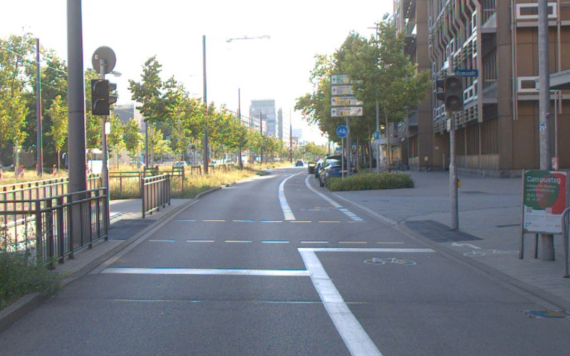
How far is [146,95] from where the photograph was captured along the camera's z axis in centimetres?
3392

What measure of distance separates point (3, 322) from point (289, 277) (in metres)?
4.51

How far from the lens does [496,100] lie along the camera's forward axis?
51222 mm

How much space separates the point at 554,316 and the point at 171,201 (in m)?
20.4

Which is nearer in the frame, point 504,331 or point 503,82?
point 504,331

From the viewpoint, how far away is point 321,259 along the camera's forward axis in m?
12.9

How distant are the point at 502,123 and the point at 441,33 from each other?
1929 cm

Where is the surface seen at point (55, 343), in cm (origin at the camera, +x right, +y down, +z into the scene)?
(-191, 130, 704)

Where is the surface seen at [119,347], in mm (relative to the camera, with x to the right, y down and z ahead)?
(-1330, 1297, 6838)

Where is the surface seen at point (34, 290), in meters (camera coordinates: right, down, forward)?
(-2.67, 1.15, 9.03)

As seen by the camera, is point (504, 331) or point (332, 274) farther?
point (332, 274)

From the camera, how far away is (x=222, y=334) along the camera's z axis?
24.9 ft

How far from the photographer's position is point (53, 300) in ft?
29.5

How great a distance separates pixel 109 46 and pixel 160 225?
3930mm

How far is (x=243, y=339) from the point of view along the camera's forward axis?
7256 millimetres

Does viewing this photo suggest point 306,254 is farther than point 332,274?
Yes

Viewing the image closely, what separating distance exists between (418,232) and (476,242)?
2.56 m

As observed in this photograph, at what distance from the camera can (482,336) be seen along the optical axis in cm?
750

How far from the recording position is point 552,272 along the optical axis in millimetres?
11264

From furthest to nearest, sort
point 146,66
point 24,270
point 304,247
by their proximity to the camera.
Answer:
point 146,66
point 304,247
point 24,270

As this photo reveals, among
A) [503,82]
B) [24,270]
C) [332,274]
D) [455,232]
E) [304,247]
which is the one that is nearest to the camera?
[24,270]

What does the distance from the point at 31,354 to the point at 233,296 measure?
314 centimetres

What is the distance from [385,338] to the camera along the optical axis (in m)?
7.43
